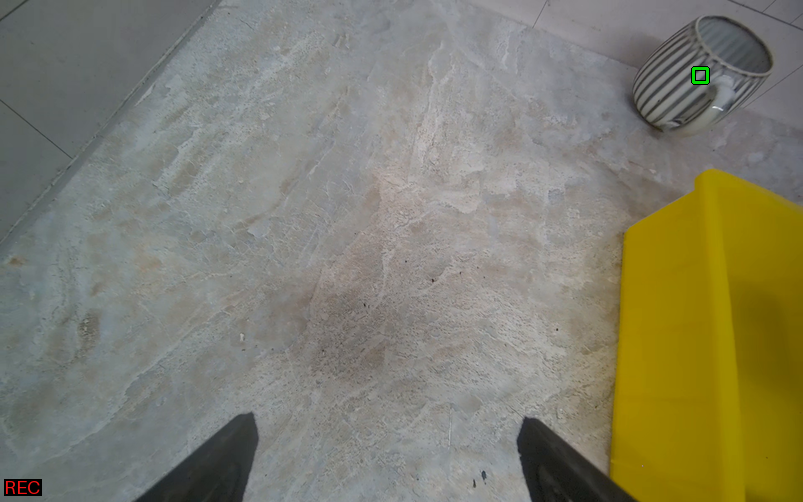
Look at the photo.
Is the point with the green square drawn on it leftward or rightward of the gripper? Right, judging by the image.
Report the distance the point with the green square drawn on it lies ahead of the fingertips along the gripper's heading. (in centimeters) 24.3 centimetres in the pointing direction.
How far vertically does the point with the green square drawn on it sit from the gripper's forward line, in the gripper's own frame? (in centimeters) Should be 11.1 centimetres up.
